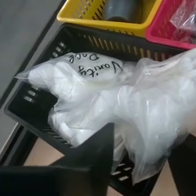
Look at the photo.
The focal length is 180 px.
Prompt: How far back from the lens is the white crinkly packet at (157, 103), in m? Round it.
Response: I'd say 0.08 meters.

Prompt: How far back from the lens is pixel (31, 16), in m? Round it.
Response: I'd say 2.22 meters.

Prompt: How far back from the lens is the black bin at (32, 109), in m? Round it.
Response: I'd say 0.20 meters.

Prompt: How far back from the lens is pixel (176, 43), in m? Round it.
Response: I'd say 0.12 meters.

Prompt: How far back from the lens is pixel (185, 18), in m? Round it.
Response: I'd say 0.16 meters.

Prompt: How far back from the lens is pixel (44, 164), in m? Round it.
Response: I'd say 0.21 meters.

